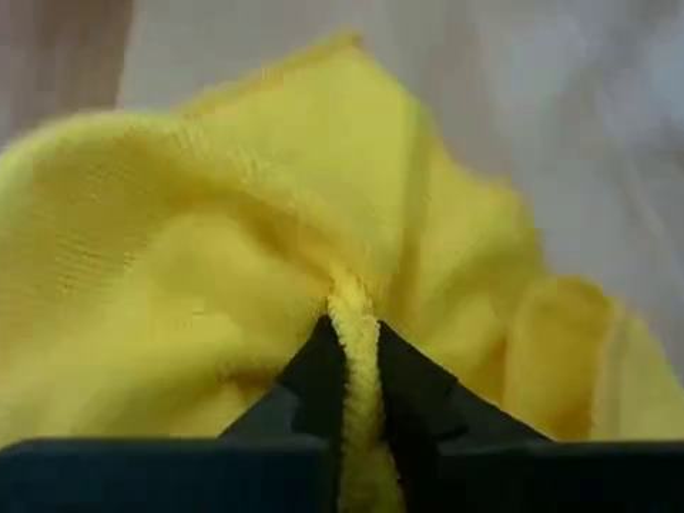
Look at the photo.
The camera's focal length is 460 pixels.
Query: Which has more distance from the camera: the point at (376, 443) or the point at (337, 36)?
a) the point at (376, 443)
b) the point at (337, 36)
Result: b
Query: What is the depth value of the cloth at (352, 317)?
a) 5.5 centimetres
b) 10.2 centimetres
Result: b
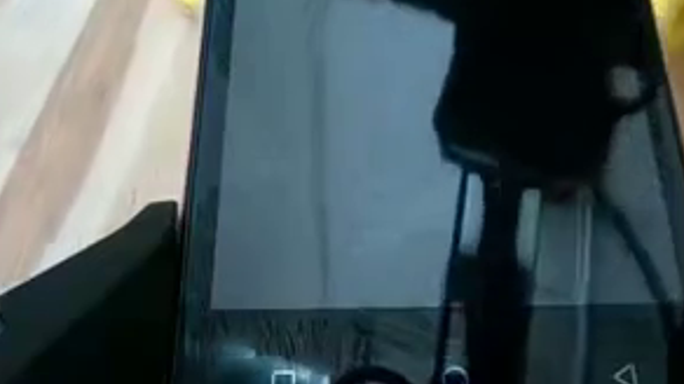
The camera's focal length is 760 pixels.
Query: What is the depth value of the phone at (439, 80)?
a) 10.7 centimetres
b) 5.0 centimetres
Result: a
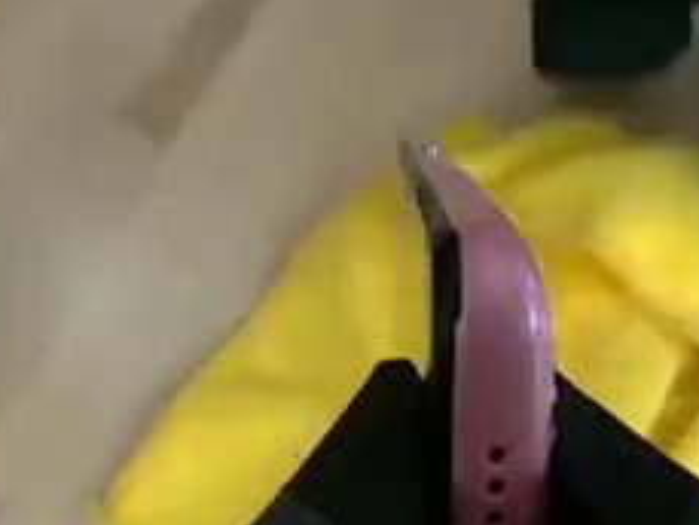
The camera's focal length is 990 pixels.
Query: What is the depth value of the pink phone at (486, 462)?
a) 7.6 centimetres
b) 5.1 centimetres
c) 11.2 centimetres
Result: a
